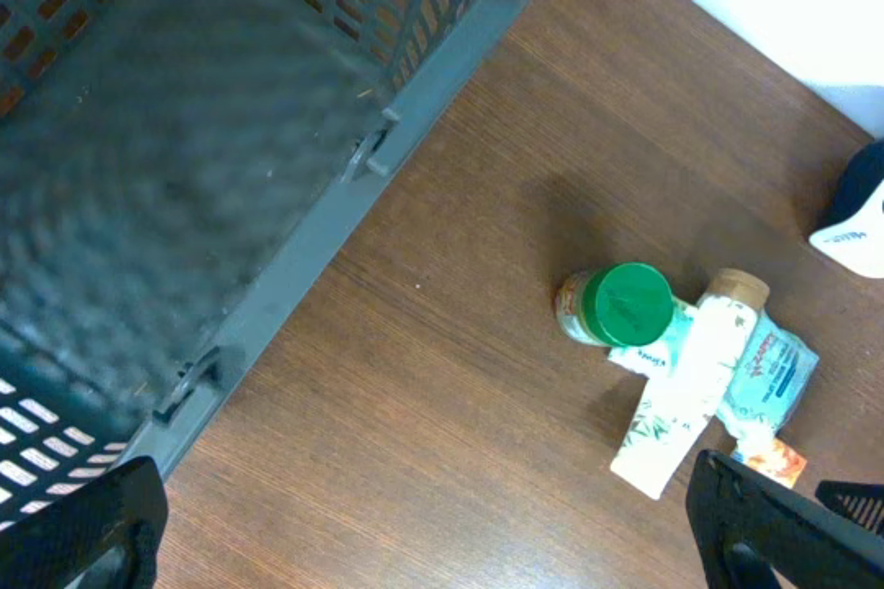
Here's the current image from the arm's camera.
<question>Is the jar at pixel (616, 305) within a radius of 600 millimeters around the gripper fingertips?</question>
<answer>yep</answer>
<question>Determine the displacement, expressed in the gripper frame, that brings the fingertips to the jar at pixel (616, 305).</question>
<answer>right 142 millimeters, down 113 millimeters and forward 291 millimeters</answer>
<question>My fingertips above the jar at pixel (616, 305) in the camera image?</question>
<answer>nope</answer>
